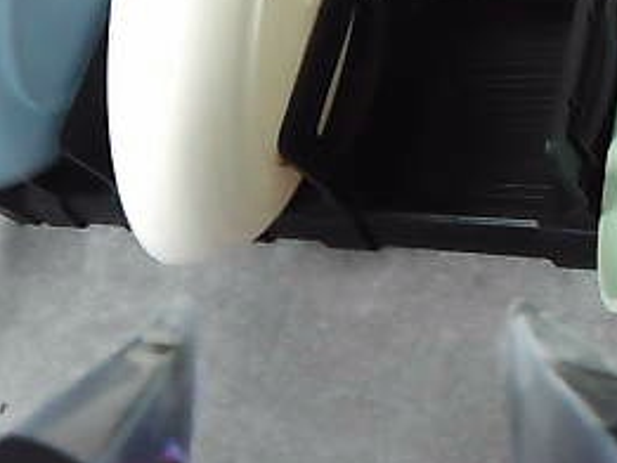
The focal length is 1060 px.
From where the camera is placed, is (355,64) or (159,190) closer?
(159,190)

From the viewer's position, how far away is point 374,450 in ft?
1.26

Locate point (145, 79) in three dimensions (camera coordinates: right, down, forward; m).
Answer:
(-0.044, -0.041, 0.288)

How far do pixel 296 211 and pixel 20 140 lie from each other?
109 millimetres

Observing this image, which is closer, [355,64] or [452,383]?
[452,383]

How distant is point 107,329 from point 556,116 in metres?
0.25

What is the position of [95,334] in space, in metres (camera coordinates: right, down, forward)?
(-0.095, 0.045, 0.487)

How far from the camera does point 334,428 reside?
0.40 meters

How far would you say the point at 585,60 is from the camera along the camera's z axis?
12.59 inches

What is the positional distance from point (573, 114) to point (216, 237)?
0.392 feet

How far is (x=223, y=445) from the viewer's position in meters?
0.42

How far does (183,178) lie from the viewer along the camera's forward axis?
31.1 centimetres

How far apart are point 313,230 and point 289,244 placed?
0.99 inches

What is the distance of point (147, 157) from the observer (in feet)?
0.99

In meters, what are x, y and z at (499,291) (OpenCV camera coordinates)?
(0.069, 0.022, 0.382)

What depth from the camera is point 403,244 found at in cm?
41.0

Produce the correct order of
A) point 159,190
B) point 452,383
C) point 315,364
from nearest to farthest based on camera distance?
point 159,190 < point 452,383 < point 315,364

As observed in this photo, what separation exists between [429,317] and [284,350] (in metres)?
0.06

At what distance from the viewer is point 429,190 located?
1.342 ft

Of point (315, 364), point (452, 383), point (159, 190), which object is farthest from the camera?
point (315, 364)

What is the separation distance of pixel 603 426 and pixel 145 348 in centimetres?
4.9

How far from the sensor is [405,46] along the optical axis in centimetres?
43.2
